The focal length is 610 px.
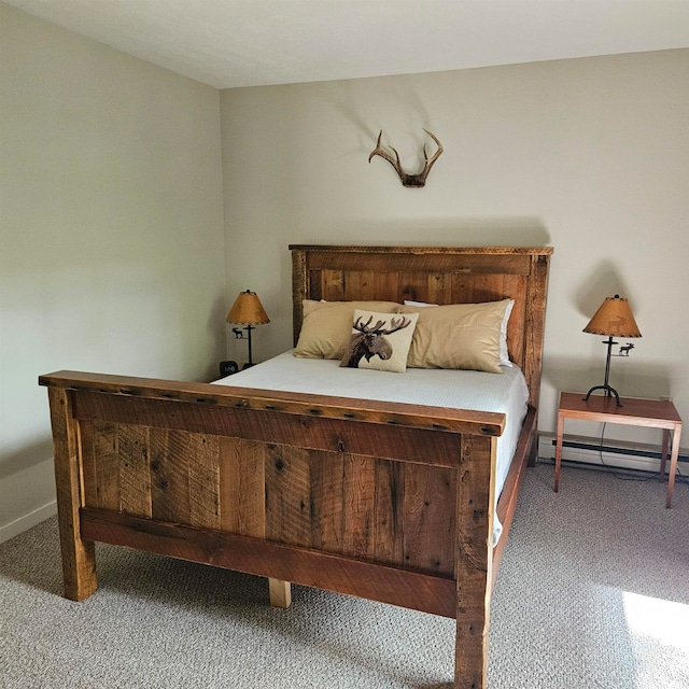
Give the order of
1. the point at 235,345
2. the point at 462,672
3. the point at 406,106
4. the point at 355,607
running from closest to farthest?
the point at 462,672 < the point at 355,607 < the point at 406,106 < the point at 235,345

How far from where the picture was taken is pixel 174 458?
211 centimetres

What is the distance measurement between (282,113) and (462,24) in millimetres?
1517

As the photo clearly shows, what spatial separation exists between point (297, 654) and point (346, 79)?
10.5 feet

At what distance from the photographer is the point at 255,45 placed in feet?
10.3

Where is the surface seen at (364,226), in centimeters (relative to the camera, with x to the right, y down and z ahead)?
(13, -76, 391)

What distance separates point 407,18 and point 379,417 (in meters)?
1.96

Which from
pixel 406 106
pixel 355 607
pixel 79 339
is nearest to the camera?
pixel 355 607

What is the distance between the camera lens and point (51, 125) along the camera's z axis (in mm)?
2861

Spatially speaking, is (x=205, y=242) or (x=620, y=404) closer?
(x=620, y=404)

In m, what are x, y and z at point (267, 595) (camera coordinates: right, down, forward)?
(-0.29, 0.96, 2.31)

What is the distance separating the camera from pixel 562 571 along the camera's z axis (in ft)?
8.20

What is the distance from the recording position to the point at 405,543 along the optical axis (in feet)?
6.07

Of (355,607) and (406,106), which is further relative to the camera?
(406,106)

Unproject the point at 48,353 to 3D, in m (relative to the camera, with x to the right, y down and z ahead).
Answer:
(-1.44, 0.04, 2.94)

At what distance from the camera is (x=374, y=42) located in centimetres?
306

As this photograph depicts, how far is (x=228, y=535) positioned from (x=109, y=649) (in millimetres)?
534

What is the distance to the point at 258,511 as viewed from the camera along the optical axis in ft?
6.64

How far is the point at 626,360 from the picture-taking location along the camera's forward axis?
3.48 metres

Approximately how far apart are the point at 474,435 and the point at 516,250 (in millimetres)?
2036

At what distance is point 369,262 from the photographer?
3.80 m

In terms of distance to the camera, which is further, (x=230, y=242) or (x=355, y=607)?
(x=230, y=242)

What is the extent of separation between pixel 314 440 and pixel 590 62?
2731mm
